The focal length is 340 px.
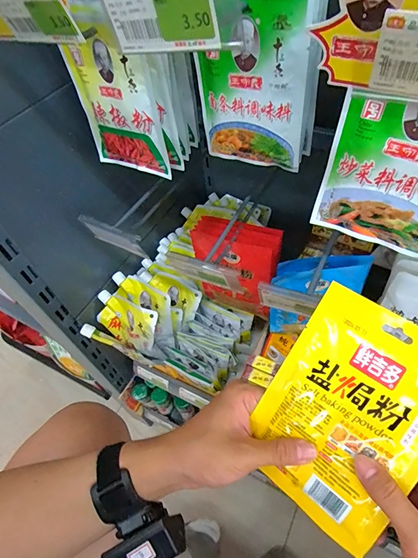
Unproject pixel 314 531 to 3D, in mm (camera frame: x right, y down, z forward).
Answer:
(274, 654, 838)

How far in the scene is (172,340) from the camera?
662 mm

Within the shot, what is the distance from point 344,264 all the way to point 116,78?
1.097ft

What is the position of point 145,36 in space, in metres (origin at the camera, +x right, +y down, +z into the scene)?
(-0.041, -0.157, 0.233)

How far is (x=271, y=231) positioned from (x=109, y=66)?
263mm

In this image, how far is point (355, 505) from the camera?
248 mm

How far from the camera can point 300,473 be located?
0.898 feet

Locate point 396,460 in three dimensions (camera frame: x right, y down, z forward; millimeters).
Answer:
(141, 136, 242)

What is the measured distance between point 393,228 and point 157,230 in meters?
0.542

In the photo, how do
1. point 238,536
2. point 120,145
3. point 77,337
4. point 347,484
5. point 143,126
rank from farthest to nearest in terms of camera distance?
point 238,536
point 77,337
point 120,145
point 143,126
point 347,484

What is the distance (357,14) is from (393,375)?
0.233 m

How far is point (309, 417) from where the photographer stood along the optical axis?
27.6cm

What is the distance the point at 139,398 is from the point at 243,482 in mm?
394

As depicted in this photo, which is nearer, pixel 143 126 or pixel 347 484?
pixel 347 484

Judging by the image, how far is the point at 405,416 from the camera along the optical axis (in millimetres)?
245

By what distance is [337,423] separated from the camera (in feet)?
0.873

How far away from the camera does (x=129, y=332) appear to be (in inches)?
24.40

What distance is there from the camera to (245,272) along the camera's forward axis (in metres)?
0.505

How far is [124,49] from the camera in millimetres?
249

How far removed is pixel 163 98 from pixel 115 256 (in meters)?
0.359

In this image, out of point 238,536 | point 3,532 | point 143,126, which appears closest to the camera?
point 3,532

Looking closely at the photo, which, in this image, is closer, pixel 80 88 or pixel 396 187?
pixel 396 187

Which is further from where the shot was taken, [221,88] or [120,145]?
[120,145]
